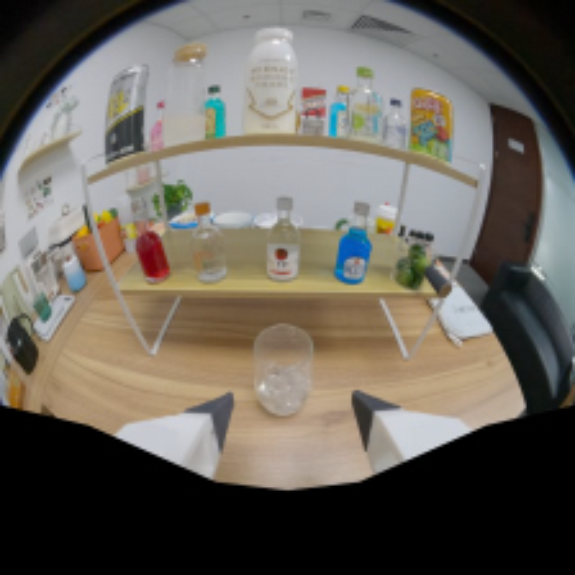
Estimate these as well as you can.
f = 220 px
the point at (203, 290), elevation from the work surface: 157 millimetres
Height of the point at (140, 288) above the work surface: 158 millimetres
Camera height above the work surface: 316 millimetres
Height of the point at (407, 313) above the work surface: 0 millimetres
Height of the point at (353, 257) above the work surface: 199 millimetres
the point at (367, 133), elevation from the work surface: 339 millimetres
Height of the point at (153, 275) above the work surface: 173 millimetres
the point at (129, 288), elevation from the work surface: 158 millimetres
